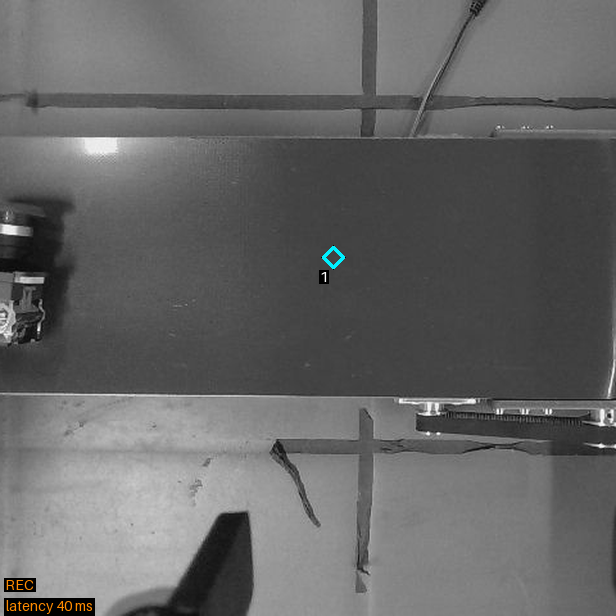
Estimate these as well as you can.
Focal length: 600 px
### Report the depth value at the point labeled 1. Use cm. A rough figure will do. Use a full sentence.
From the viewpoint of this photo, the point labeled 1 is 35 centimetres away.

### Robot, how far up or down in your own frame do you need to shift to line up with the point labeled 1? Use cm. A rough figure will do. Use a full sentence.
Relative to where the jaws point in the wrist view, the point labeled 1 is 7 centimetres up.

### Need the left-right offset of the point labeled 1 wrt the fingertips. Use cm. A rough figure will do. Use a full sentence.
The side offset from the fingertips to the point labeled 1 works out to 4 centimetres left.

